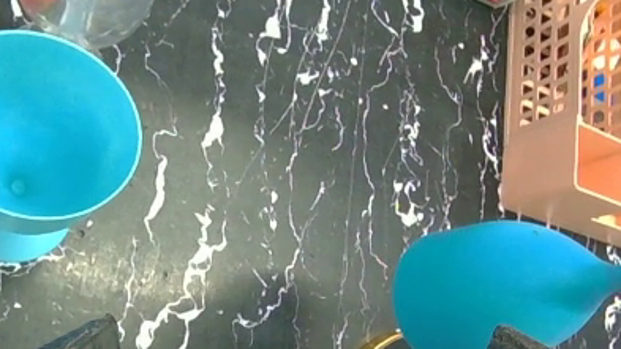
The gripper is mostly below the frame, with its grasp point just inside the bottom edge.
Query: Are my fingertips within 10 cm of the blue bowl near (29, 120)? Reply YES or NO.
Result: NO
